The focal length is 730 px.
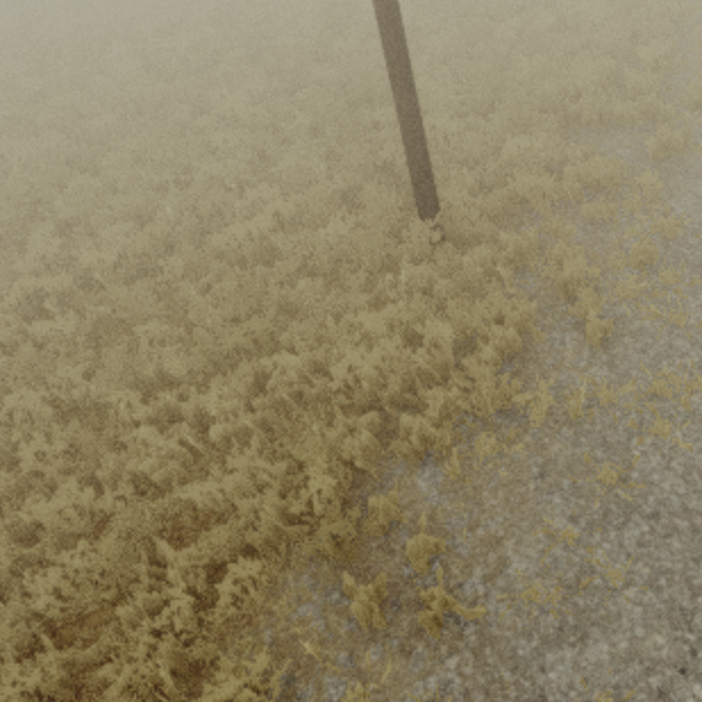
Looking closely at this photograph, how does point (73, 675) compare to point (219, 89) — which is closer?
point (73, 675)

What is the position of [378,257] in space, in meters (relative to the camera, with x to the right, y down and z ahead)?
(0.36, -1.16, 8.77)

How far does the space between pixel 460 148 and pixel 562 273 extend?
3620 millimetres

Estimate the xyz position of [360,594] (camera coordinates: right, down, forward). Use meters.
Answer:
(0.11, 1.78, 5.80)

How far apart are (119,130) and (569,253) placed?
8.93 meters

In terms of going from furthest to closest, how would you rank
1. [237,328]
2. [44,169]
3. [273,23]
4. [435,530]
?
1. [273,23]
2. [44,169]
3. [237,328]
4. [435,530]

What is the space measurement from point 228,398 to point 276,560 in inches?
71.3

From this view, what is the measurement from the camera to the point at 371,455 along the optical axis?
23.1ft

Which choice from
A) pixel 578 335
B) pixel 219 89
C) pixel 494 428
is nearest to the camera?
pixel 494 428

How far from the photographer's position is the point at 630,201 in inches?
334

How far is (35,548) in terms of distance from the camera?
721 centimetres

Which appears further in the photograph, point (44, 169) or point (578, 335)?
point (44, 169)

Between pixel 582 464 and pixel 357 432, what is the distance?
2.12 meters

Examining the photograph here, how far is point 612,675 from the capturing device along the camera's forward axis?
5210 millimetres

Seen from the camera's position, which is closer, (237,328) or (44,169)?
(237,328)

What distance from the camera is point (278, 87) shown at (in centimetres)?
1284

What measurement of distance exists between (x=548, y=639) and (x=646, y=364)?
2.82m

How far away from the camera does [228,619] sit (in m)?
6.47

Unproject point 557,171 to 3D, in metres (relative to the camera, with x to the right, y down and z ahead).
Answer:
(2.89, -2.51, 9.60)

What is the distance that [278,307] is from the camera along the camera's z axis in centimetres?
876

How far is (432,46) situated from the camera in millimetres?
12853

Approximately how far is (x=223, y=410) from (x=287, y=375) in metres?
0.71

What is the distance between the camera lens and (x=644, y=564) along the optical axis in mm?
5649
